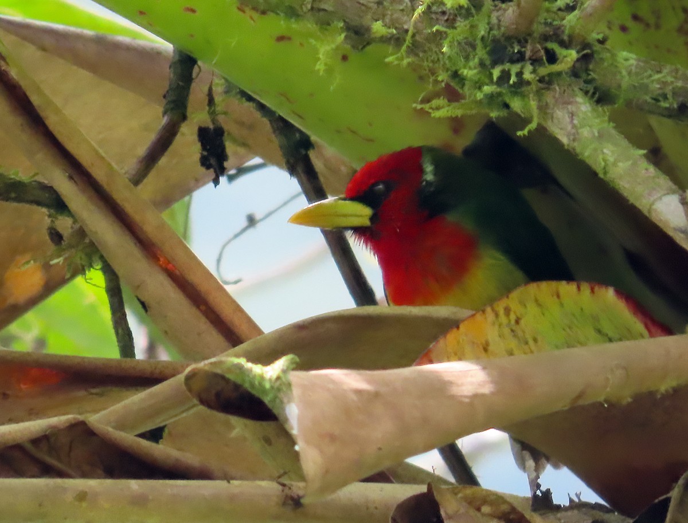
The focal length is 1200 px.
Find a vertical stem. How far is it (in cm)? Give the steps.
Location: (117, 311)
Edge pixels: (104, 256), (128, 357)
Span in the image = √((128 − 104)² + (357 − 256)²) = 104 px
Real span ≈ 2.9 cm
Depth = focal length × real span ÷ span in the image = 1200 × 2.9 ÷ 104 = 33.5 cm
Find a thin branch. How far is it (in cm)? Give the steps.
Location: (339, 243)
Edge pixels: (237, 89), (465, 482)
Span in the image = √((465 − 237)² + (482 − 89)²) = 454 px
Real span ≈ 14.0 cm
Depth = focal length × real span ÷ span in the image = 1200 × 14.0 ÷ 454 = 37.0 cm
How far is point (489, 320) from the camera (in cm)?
24.4
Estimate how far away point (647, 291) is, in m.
0.330
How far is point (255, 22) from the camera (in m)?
0.310
